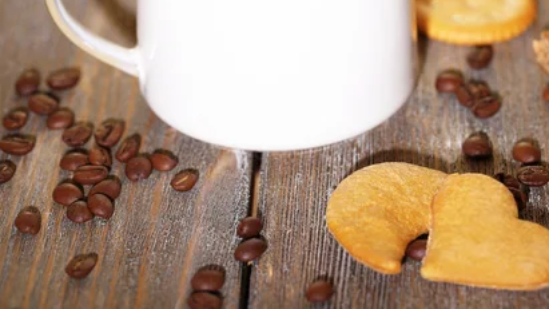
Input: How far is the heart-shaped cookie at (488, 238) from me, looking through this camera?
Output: 45.3 centimetres.
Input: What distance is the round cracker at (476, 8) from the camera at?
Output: Maybe 58.5 centimetres.
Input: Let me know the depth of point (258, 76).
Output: Somewhere near 48.5 centimetres.
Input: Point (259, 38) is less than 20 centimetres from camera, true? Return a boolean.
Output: false
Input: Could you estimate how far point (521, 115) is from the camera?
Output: 53.1 centimetres, roughly.
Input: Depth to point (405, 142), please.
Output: Close to 51.6 centimetres.
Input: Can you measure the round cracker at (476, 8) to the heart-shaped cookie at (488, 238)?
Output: 14.9 centimetres
